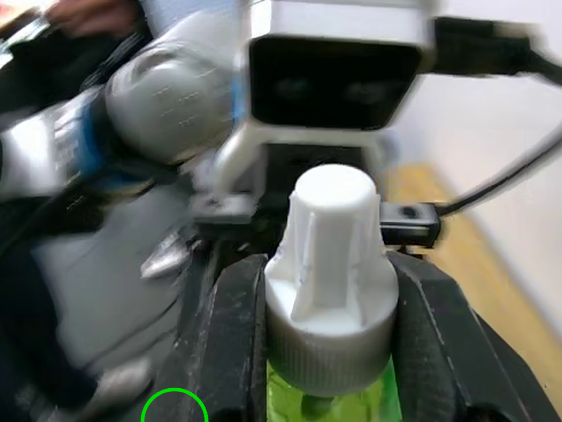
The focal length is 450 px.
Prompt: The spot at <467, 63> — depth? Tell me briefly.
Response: Roughly 12.0cm.

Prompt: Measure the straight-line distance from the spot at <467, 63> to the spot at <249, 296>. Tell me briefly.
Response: I'd say 8.9cm.

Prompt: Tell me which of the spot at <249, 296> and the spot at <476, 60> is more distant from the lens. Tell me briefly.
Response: The spot at <476, 60> is farther.

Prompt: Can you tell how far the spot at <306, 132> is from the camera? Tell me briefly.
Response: Close to 13.4cm.

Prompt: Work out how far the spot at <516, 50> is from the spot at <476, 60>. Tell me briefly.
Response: My estimate is 1.2cm.

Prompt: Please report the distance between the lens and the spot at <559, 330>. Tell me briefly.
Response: 41.6cm.

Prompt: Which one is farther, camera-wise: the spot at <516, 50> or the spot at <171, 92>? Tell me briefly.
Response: It's the spot at <171, 92>.

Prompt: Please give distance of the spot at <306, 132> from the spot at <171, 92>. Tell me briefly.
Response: I get 10.6cm.

